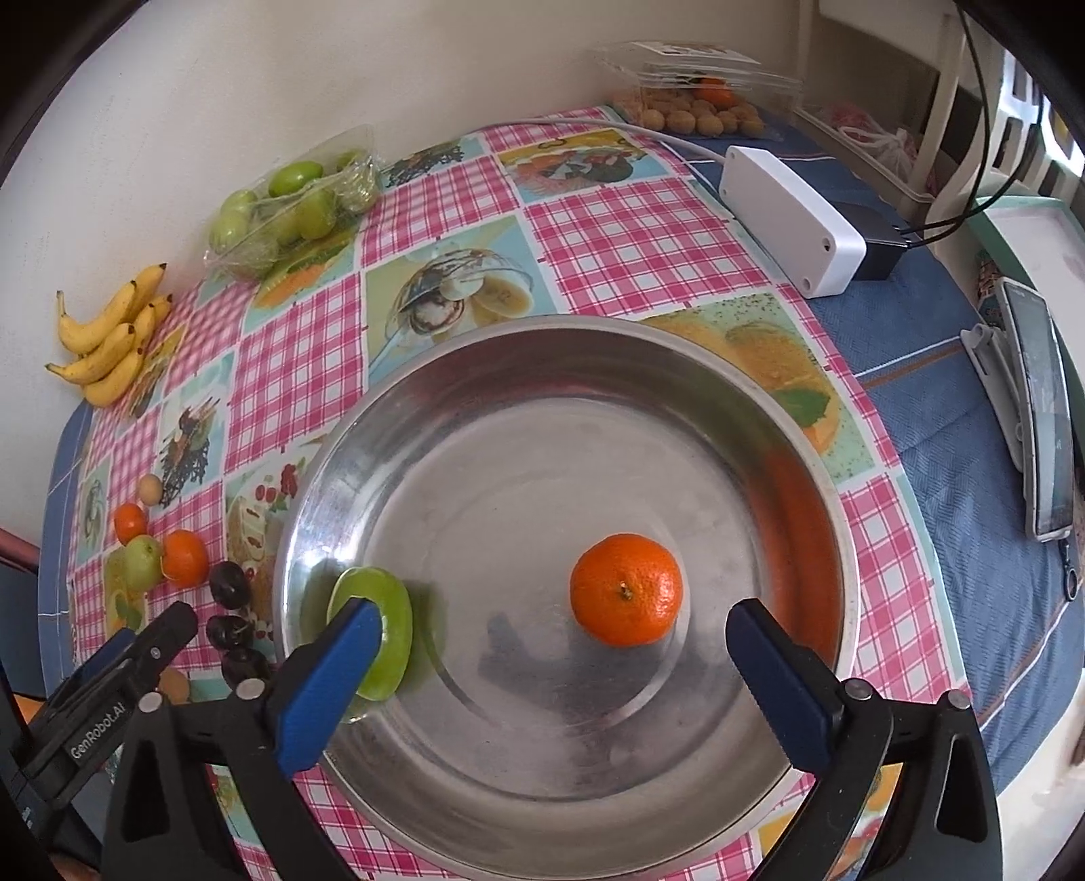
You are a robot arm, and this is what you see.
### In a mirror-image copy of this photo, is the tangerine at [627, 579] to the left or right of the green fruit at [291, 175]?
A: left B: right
A

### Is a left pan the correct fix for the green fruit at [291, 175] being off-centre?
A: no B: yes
B

